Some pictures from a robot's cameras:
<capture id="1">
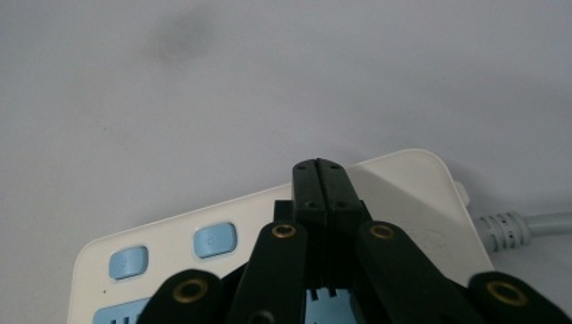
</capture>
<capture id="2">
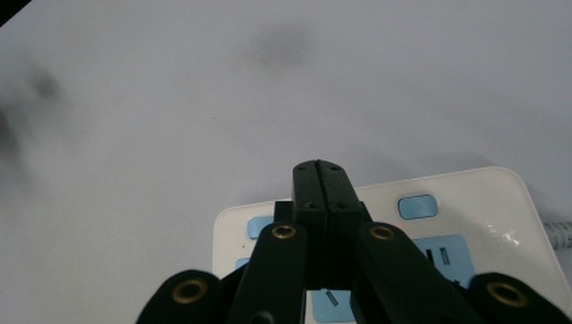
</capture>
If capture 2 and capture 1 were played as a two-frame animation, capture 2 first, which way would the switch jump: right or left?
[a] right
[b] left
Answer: b
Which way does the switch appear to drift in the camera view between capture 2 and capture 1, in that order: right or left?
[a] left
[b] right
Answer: a
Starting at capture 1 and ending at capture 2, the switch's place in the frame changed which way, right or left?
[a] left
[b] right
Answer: b
